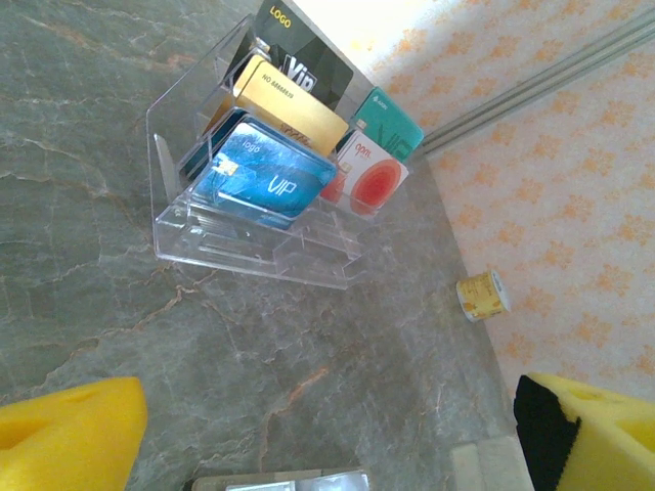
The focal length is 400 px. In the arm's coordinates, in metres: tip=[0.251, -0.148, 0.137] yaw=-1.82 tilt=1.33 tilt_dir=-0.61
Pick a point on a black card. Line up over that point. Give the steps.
Black card: pixel (297, 60)
Spot straight below the gripper: (61, 463)
Offset right in the picture ≈ 0.005 m
Offset up in the picture ≈ 0.206 m
Picture right, in the arm's axes = (cos(yaw), sin(yaw)) = (cos(-1.82), sin(-1.82)) = (-0.247, -0.969)
Picture up, in the arm's axes = (-sin(yaw), cos(yaw)) = (0.969, -0.247)
Move = offset right × picture right + offset up × picture up = 0.005 × (-0.247, -0.969) + 0.206 × (0.969, -0.247) = (0.198, -0.056) m
Target = tip + move = (0.251, -0.148) + (0.198, -0.056) = (0.449, -0.204) m
Distance to move = √(0.198² + (-0.056)²) = 0.206 m
Lined up to begin with (within 0.02 m)? 0.206 ≥ 0.02, so no
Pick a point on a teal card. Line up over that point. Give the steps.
Teal card: pixel (395, 117)
Spot straight below the gripper: (61, 463)
Offset right in the picture ≈ 0.099 m
Offset up in the picture ≈ 0.243 m
Picture right, in the arm's axes = (cos(yaw), sin(yaw)) = (cos(-1.82), sin(-1.82)) = (-0.247, -0.969)
Picture up, in the arm's axes = (-sin(yaw), cos(yaw)) = (0.969, -0.247)
Move = offset right × picture right + offset up × picture up = 0.099 × (-0.247, -0.969) + 0.243 × (0.969, -0.247) = (0.211, -0.156) m
Target = tip + move = (0.251, -0.148) + (0.211, -0.156) = (0.462, -0.304) m
Distance to move = √(0.211² + (-0.156)²) = 0.262 m
Lined up to begin with (within 0.02 m)? 0.262 ≥ 0.02, so no
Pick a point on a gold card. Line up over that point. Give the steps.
Gold card: pixel (293, 106)
Spot straight below the gripper: (61, 463)
Offset right in the picture ≈ 0.017 m
Offset up in the picture ≈ 0.183 m
Picture right, in the arm's axes = (cos(yaw), sin(yaw)) = (cos(-1.82), sin(-1.82)) = (-0.247, -0.969)
Picture up, in the arm's axes = (-sin(yaw), cos(yaw)) = (0.969, -0.247)
Move = offset right × picture right + offset up × picture up = 0.017 × (-0.247, -0.969) + 0.183 × (0.969, -0.247) = (0.173, -0.062) m
Target = tip + move = (0.251, -0.148) + (0.173, -0.062) = (0.424, -0.210) m
Distance to move = √(0.173² + (-0.062)²) = 0.184 m
Lined up to begin with (within 0.02 m)? 0.184 ≥ 0.02, so no
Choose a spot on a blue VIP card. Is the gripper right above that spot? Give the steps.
Blue VIP card: pixel (260, 179)
Spot straight below the gripper: (61, 463)
Offset right in the picture ≈ 0.029 m
Offset up in the picture ≈ 0.153 m
Picture right, in the arm's axes = (cos(yaw), sin(yaw)) = (cos(-1.82), sin(-1.82)) = (-0.247, -0.969)
Picture up, in the arm's axes = (-sin(yaw), cos(yaw)) = (0.969, -0.247)
Move = offset right × picture right + offset up × picture up = 0.029 × (-0.247, -0.969) + 0.153 × (0.969, -0.247) = (0.141, -0.066) m
Target = tip + move = (0.251, -0.148) + (0.141, -0.066) = (0.392, -0.214) m
Distance to move = √(0.141² + (-0.066)²) = 0.156 m
Lined up (within 0.02 m)? 0.156 ≥ 0.02, so no
